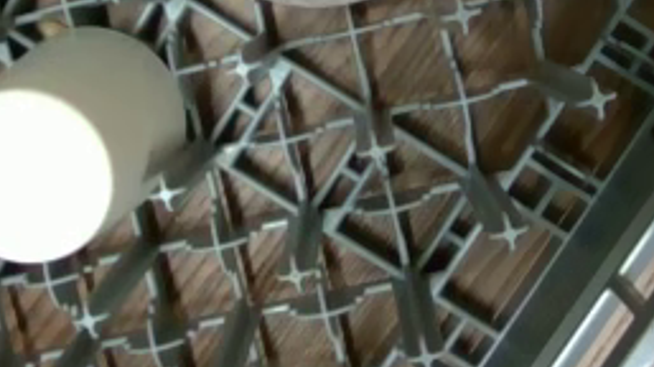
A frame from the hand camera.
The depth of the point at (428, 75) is thirty-six centimetres.
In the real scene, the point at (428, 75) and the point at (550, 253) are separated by nine centimetres, point to point.
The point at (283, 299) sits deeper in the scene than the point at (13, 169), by twelve centimetres.
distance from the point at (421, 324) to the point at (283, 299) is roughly seven centimetres
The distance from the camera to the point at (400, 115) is thirty-six centimetres.
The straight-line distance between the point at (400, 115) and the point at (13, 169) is seventeen centimetres.
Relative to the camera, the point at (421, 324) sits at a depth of thirty-three centimetres.
